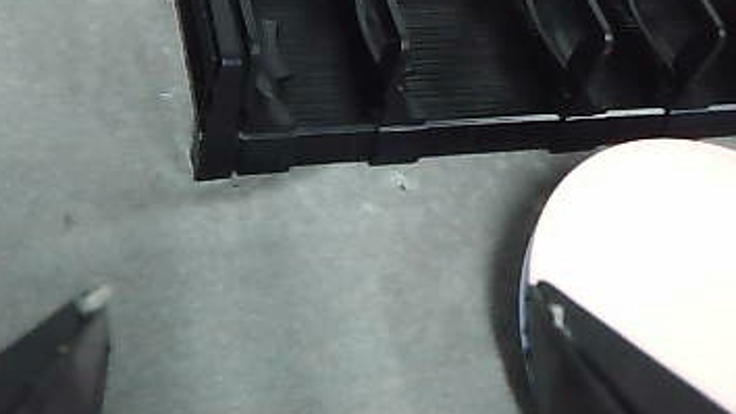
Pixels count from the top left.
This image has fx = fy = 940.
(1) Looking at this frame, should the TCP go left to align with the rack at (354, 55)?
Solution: No
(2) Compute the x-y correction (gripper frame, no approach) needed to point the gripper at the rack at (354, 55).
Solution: Right 1.5 cm, then down 7.3 cm
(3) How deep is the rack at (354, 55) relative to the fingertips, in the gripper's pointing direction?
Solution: 32.7 cm
